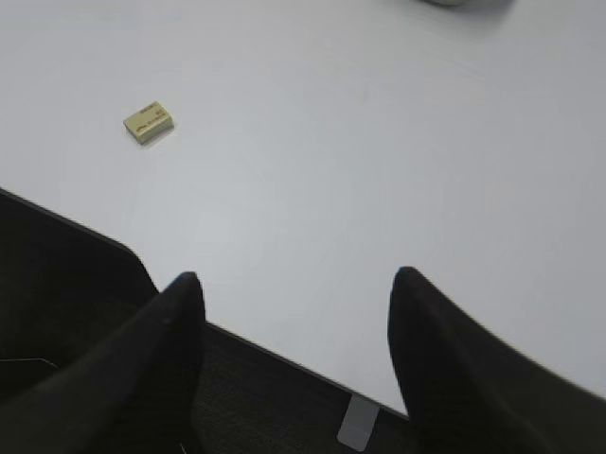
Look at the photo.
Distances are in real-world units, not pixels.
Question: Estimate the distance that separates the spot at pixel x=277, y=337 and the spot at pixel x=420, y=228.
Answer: Approx. 0.14 metres

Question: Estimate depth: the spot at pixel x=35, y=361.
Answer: Approx. 0.86 metres

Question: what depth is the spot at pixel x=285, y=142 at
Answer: Approx. 0.38 metres

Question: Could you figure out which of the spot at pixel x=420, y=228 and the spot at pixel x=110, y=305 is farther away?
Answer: The spot at pixel x=110, y=305

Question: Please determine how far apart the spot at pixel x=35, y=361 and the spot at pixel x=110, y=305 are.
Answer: Approx. 0.18 metres

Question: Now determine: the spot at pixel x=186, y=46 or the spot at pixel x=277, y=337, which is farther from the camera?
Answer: The spot at pixel x=186, y=46

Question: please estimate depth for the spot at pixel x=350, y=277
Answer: Approx. 0.34 metres

